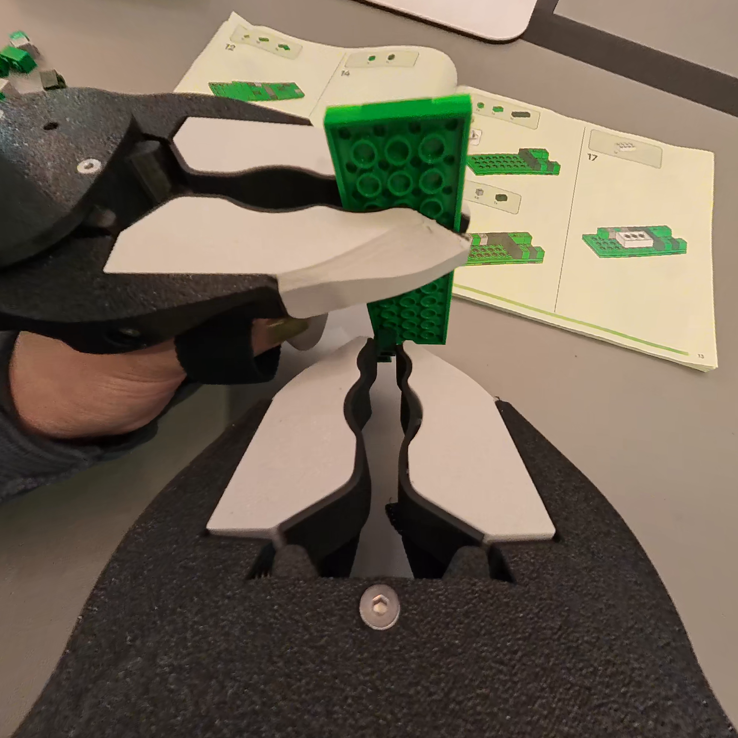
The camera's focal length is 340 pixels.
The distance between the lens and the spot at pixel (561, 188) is 0.234 m.
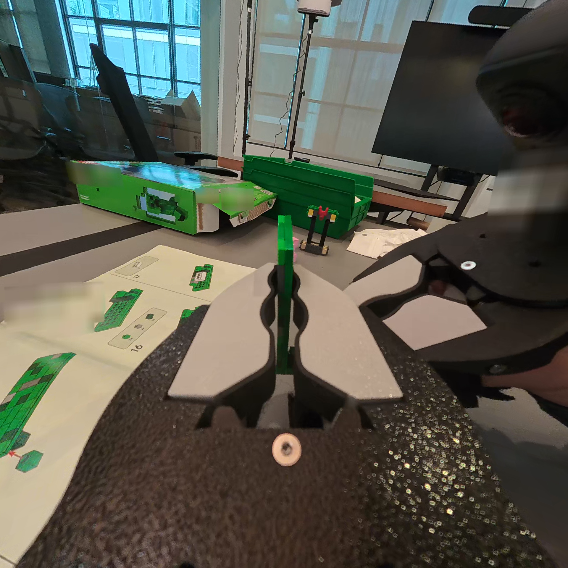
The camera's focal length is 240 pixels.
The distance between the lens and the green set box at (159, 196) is 0.407 m.
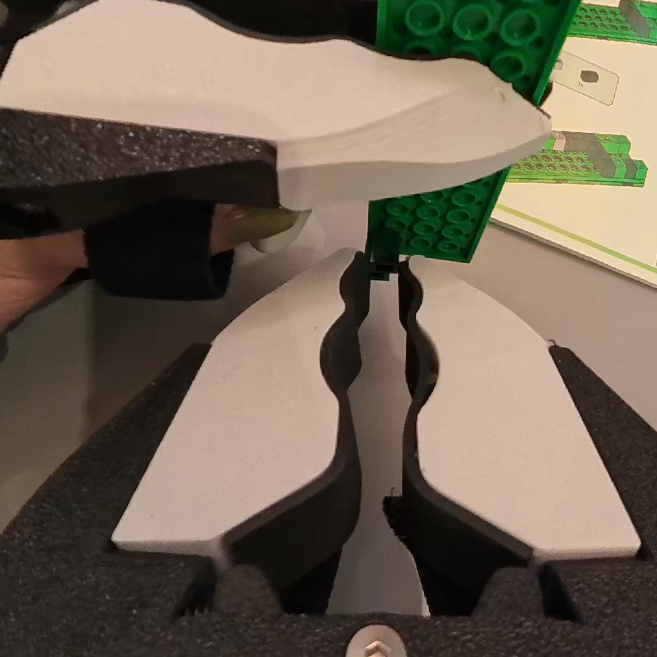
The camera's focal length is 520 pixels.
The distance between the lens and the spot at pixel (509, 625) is 0.052 m.
